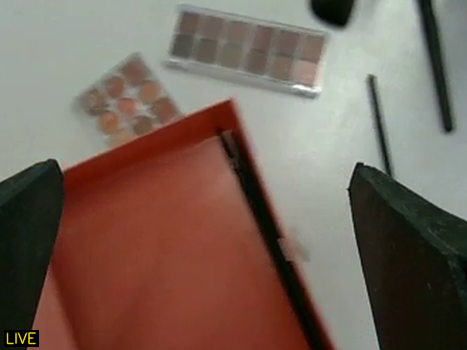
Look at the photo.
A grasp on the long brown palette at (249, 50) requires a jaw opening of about 52 mm.
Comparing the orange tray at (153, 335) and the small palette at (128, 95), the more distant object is the small palette.
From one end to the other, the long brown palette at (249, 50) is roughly 125 mm.
